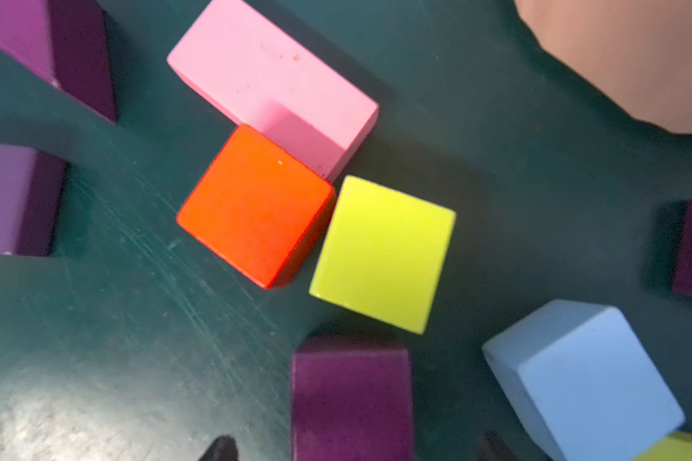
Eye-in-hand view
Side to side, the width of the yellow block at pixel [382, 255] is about 30 mm.
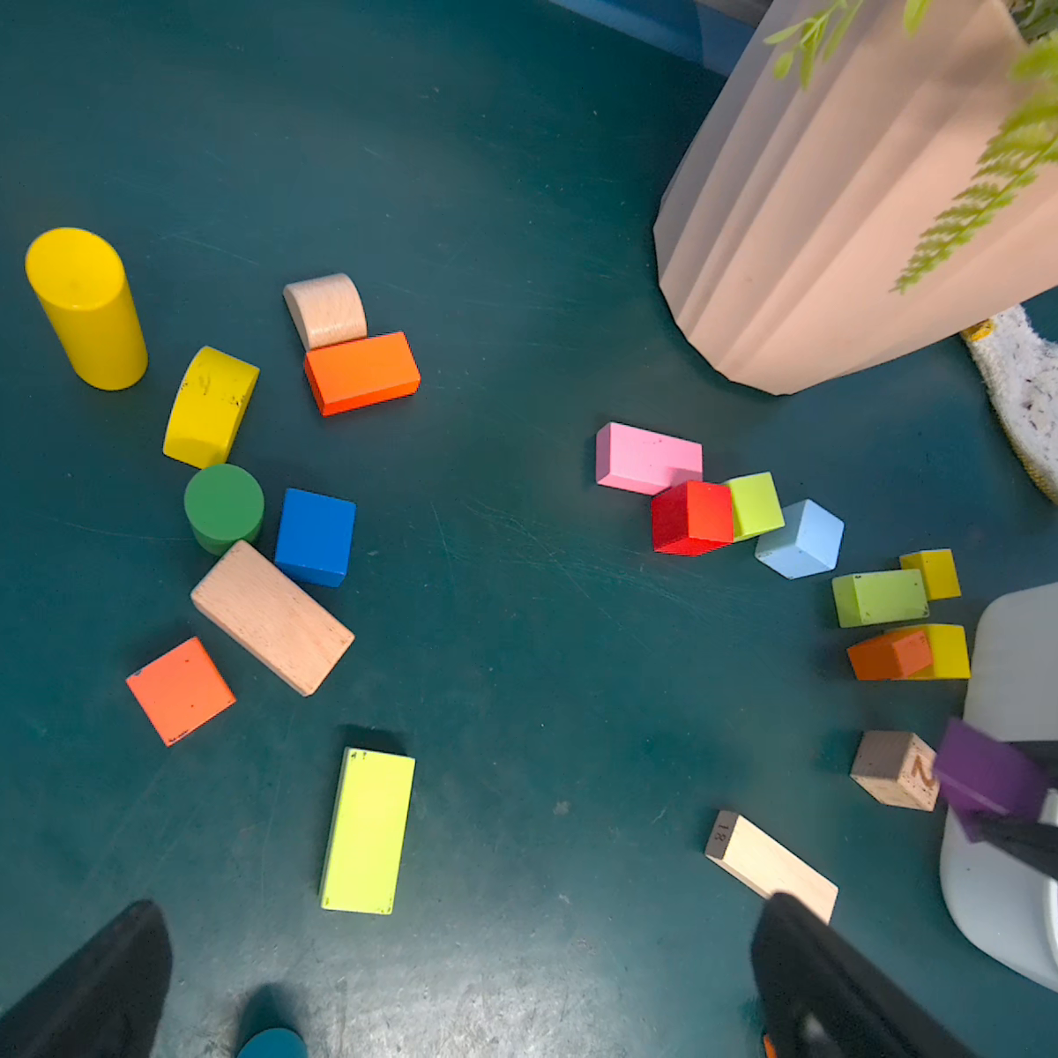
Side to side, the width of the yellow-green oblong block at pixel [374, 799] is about 30 mm.
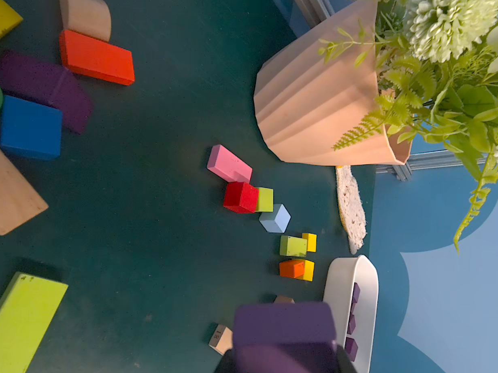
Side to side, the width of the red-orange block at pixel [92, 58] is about 29 mm.
